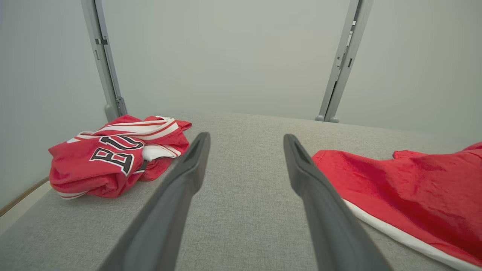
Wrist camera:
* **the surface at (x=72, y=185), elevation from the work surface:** 3.9 cm
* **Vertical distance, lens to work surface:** 21.9 cm
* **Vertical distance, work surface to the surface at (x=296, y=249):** 0.0 cm
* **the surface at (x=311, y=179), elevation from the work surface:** 16.1 cm
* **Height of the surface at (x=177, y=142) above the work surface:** 2.8 cm
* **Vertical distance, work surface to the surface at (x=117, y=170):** 5.6 cm
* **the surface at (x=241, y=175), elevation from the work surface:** 0.0 cm
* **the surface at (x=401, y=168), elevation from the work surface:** 4.5 cm
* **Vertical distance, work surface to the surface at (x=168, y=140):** 3.5 cm
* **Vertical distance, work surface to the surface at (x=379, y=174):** 3.1 cm
